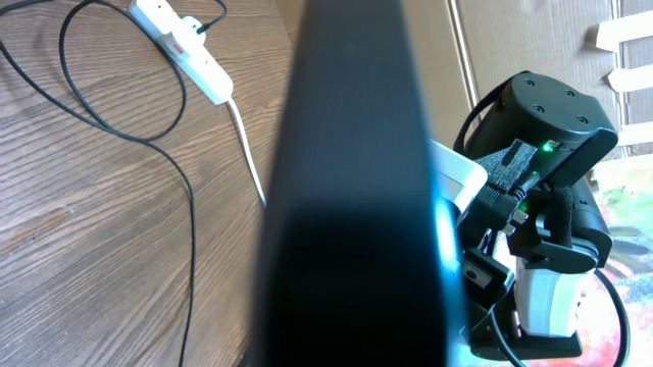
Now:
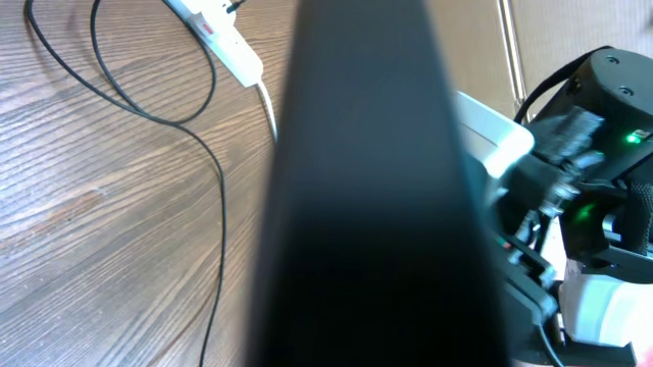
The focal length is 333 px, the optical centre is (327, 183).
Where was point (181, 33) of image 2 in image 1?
[150, 52]
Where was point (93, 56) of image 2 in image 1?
[61, 74]
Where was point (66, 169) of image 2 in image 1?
[31, 187]
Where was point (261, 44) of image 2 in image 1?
[231, 63]
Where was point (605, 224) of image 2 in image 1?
[538, 223]
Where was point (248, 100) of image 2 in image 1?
[219, 117]
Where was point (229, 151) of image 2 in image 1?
[199, 167]
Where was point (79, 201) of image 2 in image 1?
[44, 219]
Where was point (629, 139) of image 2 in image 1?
[544, 148]
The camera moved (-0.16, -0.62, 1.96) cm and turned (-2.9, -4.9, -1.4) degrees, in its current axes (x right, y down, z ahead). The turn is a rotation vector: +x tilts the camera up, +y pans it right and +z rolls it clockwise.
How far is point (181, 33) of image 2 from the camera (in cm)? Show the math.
In image 1: (150, 52)
Lens distortion: small
With the camera's turn undone = (150, 52) rotated by (2.9, 4.9, 1.4) degrees = (185, 34)
Disparity in x = 185 - 181 = 4 px, too small to triangulate
Estimated depth ~ 51.8 cm
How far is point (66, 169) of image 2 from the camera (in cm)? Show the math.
In image 1: (31, 187)
Lens distortion: small
With the camera's turn undone = (31, 187) rotated by (2.9, 4.9, 1.4) degrees = (78, 164)
Disparity in x = 78 - 66 = 12 px
Pixels from centre = 78 - 327 = -249 px
Depth = (focal length * move right - pixels from centre * move ahead) / disparity = (333 * (-0.16) - (-249) * 1.96) / 12 = (-53.28 - (-488.04)) / 12 = 434.76 / 12 = 36.2 cm
